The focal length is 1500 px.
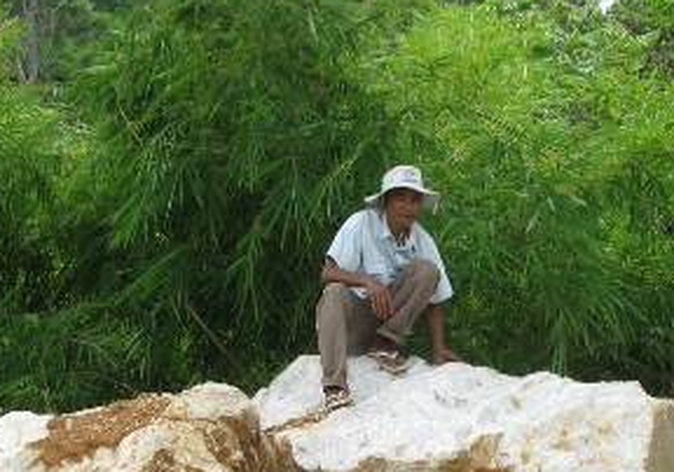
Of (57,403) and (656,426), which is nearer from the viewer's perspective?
(656,426)

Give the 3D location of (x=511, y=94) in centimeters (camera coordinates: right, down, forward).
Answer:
(79, -64, 685)

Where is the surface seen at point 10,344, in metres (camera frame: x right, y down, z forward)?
(-1.28, 0.43, 5.94)

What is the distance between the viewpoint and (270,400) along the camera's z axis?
204 inches

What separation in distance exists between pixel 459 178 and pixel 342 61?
0.64m

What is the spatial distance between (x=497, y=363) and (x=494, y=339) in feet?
0.37

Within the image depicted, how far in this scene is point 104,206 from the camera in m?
6.12

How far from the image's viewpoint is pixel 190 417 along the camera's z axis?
429 cm

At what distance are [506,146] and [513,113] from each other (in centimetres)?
60

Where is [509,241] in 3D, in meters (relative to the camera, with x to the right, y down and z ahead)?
(0.64, 0.02, 5.60)

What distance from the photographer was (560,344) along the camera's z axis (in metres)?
5.46

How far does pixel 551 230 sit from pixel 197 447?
1.85 m

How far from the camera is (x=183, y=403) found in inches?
174

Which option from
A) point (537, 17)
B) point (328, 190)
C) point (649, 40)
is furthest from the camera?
point (537, 17)

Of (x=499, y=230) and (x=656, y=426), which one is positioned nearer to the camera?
(x=656, y=426)

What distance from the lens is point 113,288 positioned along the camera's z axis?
239 inches

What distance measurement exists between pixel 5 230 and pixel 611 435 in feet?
9.80

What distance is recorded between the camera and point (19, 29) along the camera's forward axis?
10.8 meters

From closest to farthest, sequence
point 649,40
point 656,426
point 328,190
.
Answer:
point 656,426
point 328,190
point 649,40

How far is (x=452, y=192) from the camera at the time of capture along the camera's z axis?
5.81m

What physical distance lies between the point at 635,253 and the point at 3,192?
2621 millimetres

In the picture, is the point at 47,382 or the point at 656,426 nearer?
the point at 656,426

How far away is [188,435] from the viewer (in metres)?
4.19
